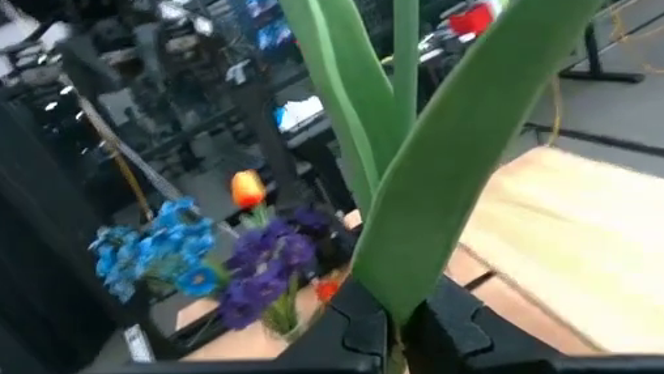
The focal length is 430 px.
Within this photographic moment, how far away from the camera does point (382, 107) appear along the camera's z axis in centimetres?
9.6

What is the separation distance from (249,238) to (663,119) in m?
2.707

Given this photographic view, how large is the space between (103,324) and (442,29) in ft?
9.631

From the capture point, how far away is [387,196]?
0.079 m

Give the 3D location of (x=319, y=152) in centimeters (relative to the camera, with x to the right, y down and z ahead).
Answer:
(-3.5, -10.4, 128.3)

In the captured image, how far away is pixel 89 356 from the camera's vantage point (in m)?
2.697

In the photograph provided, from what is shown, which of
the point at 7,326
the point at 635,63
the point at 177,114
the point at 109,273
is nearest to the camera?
the point at 109,273

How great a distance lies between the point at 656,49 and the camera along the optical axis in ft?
9.649

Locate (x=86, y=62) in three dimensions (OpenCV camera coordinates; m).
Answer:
(-0.240, -0.122, 0.429)

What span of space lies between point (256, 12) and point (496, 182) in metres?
1.178

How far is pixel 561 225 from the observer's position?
1.380 feet

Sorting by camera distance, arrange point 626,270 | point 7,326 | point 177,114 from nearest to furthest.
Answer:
point 626,270, point 7,326, point 177,114

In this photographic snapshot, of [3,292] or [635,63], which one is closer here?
[3,292]

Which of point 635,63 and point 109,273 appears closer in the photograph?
point 109,273

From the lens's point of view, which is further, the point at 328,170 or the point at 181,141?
the point at 181,141

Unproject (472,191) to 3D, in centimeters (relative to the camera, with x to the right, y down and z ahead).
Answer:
(2.5, 0.1, 7.4)

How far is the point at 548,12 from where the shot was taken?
0.208ft

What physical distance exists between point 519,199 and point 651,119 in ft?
8.033

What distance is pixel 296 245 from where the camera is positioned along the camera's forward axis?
41.8cm

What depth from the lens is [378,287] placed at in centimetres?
8.1

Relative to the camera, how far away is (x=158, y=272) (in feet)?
1.355

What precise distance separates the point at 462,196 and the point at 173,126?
12.295 feet

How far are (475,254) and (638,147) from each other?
227.1 centimetres
